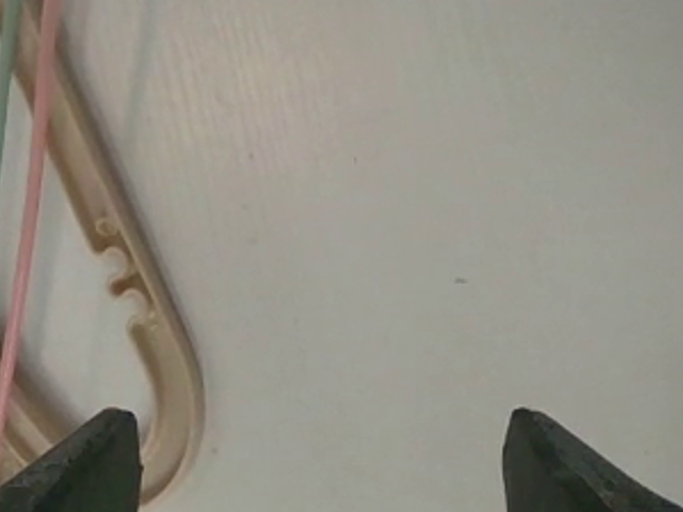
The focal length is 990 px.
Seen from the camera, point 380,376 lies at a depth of 268 millimeters.
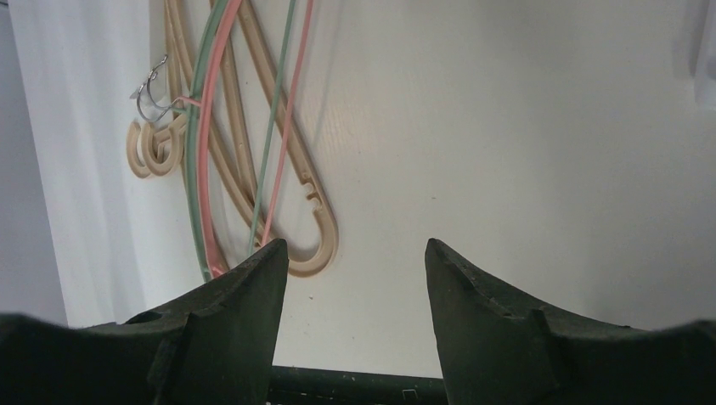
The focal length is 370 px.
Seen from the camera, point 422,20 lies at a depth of 261 millimeters.
